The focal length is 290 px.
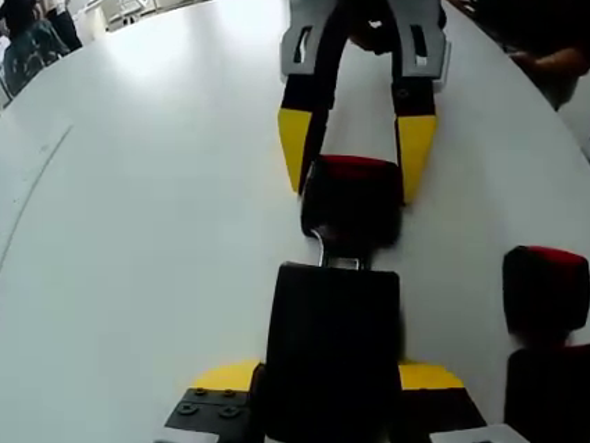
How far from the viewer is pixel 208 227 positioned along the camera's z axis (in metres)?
0.170

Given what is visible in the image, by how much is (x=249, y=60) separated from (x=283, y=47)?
0.478ft

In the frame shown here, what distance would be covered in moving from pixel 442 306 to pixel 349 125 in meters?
0.140

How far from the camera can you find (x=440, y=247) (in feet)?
0.483

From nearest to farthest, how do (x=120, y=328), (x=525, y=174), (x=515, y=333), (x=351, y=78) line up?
(x=515, y=333) → (x=120, y=328) → (x=525, y=174) → (x=351, y=78)

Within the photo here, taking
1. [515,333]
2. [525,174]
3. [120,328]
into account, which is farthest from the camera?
[525,174]

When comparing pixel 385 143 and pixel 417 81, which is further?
pixel 385 143

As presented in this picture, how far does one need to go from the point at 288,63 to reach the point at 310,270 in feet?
0.393

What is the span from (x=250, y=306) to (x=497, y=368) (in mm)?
131

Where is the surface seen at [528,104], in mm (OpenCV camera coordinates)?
(234, -121, 213)

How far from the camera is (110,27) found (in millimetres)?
2748

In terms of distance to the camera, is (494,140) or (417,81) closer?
(417,81)

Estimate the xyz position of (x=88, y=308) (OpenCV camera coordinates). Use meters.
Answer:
(-0.134, 0.055, 0.148)

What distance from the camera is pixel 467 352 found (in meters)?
0.116

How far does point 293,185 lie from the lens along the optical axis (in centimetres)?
16.9

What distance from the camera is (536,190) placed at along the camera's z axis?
0.522 ft

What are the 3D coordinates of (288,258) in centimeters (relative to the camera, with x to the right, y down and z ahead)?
(-0.4, 2.0, 15.5)

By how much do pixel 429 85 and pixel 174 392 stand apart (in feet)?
0.671

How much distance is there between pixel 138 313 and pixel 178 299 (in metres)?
0.028

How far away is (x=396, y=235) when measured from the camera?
0.151m

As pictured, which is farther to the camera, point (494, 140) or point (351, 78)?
point (351, 78)

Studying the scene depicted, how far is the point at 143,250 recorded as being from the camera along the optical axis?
16.7 centimetres

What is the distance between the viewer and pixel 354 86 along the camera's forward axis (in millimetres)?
233
